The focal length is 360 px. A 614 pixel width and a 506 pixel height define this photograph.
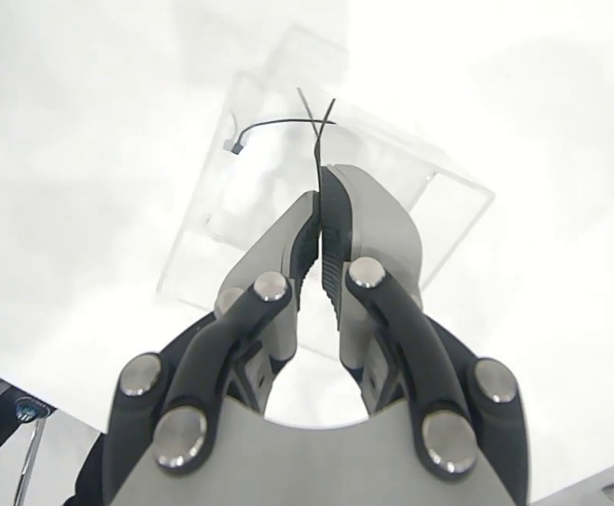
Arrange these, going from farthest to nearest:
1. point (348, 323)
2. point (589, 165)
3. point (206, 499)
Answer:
point (589, 165) → point (348, 323) → point (206, 499)

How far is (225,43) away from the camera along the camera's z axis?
0.127m

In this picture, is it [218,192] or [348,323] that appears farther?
[218,192]

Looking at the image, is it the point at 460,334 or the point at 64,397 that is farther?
the point at 64,397

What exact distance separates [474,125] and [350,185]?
7.9cm

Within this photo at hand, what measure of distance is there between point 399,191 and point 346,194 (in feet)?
0.235

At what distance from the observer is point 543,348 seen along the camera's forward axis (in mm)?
207

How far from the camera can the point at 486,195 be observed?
15.7 cm

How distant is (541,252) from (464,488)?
14.8cm

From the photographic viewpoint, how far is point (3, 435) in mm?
839

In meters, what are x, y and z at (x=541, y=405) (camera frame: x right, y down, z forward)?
(0.144, 0.090, 0.234)

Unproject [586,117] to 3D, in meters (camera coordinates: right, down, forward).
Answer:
(0.116, -0.056, 0.134)

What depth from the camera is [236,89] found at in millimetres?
137

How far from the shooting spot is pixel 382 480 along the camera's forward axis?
6.3cm

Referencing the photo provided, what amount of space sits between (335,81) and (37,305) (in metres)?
0.205

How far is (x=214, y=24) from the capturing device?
12.4 cm

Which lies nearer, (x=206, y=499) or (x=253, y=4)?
(x=206, y=499)

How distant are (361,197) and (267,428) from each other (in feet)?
0.188

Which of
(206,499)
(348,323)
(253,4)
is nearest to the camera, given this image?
(206,499)

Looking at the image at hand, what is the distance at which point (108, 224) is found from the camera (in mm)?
179

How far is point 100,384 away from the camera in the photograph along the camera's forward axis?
9.61 inches

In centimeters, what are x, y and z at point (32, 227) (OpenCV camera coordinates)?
(-13.9, -1.5, 18.3)

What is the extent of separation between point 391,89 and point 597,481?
1.877m
